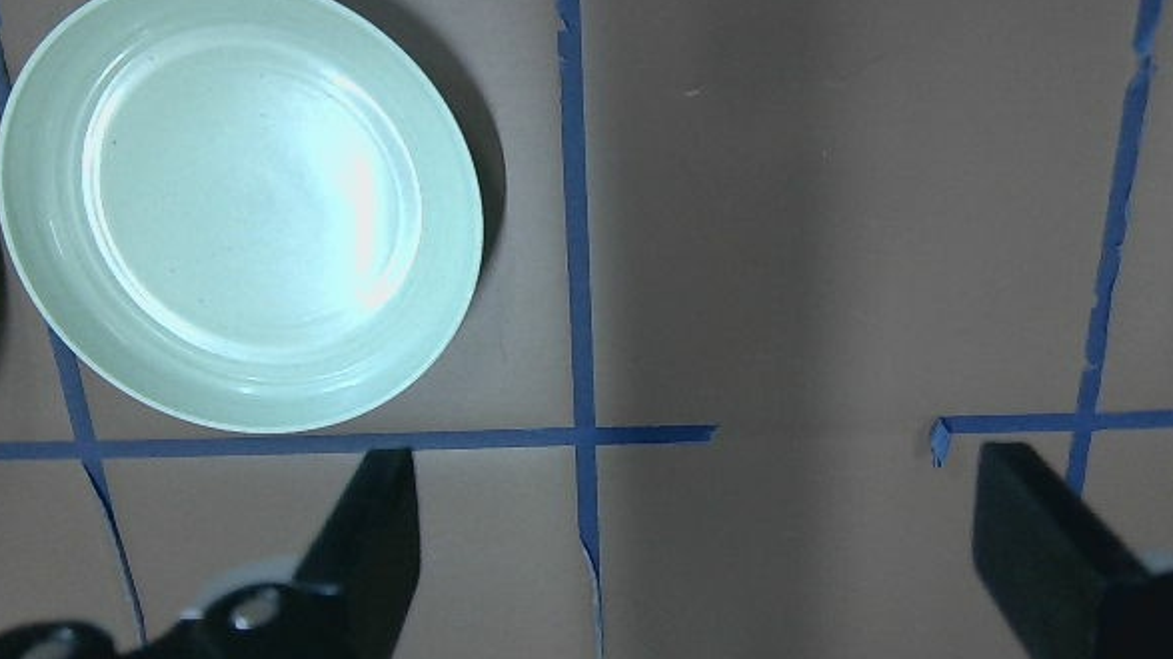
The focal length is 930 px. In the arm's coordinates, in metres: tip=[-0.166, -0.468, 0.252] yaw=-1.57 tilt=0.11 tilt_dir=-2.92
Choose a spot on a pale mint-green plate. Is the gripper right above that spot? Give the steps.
Pale mint-green plate: pixel (240, 208)
Going straight down, the gripper lands at: (652, 150)
Error right in the picture ≈ -0.178 m
Error up in the picture ≈ -0.020 m
Picture right, in the arm's axes = (cos(yaw), sin(yaw)) = (cos(-1.57), sin(-1.57)) = (0.001, -1.000)
Picture up, in the arm's axes = (-sin(yaw), cos(yaw)) = (1.000, 0.001)
Move = error right * picture right + error up * picture up = -0.178 * (0.001, -1.000) + (-0.020) * (1.000, 0.001) = (-0.020, 0.178) m
Target = tip + move = (-0.166, -0.468) + (-0.020, 0.178) = (-0.186, -0.290) m
Distance to move = sqrt((-0.020)^2 + 0.178^2) = 0.179 m
Lined up (within 0.02 m)? 0.179 >= 0.02, so no
